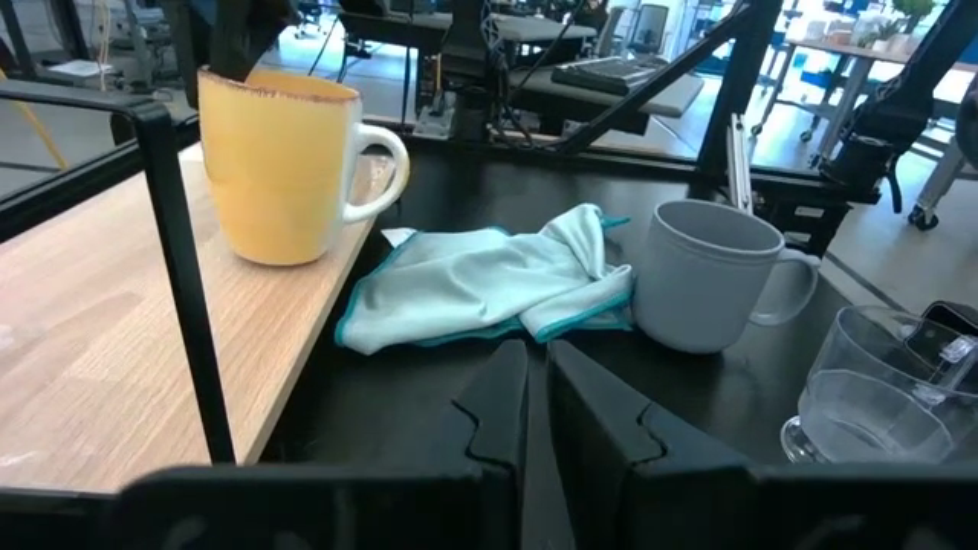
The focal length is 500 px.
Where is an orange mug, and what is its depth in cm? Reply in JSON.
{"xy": [286, 136], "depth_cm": 25.0}
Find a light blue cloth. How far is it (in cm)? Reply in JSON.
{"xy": [483, 283], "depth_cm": 36.6}
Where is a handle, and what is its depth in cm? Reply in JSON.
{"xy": [769, 320], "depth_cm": 36.8}
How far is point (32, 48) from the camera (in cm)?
342.7
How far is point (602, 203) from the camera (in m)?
0.611
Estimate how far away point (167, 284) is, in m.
0.287
